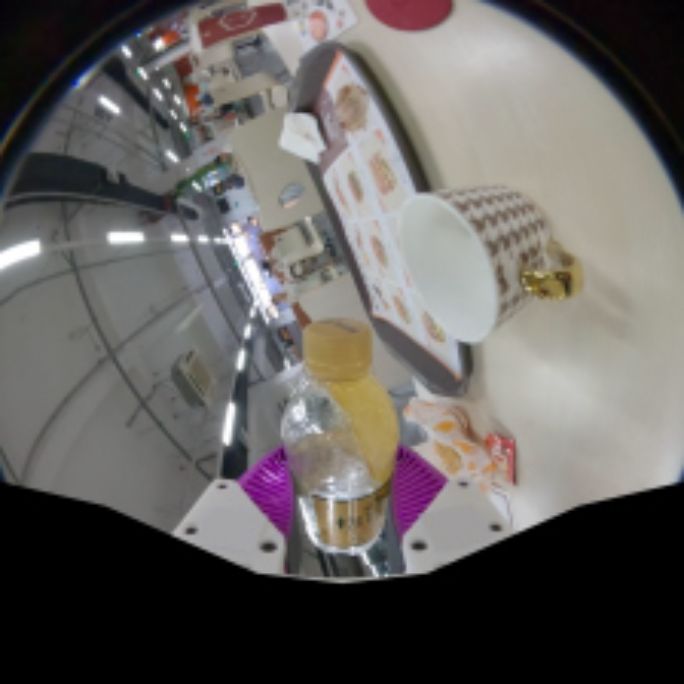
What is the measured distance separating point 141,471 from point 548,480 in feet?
12.884

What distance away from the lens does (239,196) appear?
6.049m

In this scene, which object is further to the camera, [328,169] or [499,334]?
[328,169]

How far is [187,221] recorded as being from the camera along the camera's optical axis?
5.903 metres

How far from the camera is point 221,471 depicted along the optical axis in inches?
125.29

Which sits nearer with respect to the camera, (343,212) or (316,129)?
(316,129)

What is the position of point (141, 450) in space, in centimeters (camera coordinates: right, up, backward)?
(-274.5, -149.6, -258.1)

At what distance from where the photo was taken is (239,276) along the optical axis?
7.184 meters

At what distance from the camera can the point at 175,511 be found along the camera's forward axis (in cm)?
253.6

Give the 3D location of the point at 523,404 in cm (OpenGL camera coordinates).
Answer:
(15.0, -5.3, -18.0)

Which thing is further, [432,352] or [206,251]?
[206,251]

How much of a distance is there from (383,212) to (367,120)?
104 mm

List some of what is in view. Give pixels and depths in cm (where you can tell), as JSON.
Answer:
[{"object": "white paper cup", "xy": [459, 251], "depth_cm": 10.9}, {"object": "small patterned packet", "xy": [465, 447], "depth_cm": 27.3}, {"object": "clear plastic bottle", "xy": [337, 429]}, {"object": "long table", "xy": [581, 395]}]

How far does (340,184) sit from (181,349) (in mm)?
5425

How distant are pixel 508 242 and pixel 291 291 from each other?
167.05 inches

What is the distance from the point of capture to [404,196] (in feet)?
0.676

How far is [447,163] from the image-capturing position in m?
0.140

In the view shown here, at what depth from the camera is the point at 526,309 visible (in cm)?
14.3
